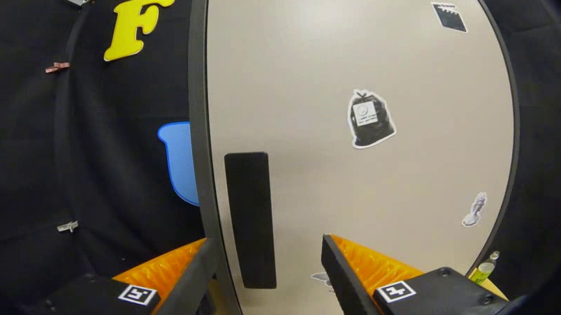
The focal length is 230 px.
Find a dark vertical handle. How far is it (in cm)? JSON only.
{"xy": [250, 218], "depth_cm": 17.5}
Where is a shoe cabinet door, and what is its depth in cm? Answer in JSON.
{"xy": [348, 92], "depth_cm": 16.7}
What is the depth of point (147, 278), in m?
0.083
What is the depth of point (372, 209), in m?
0.175
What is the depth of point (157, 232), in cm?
63.0
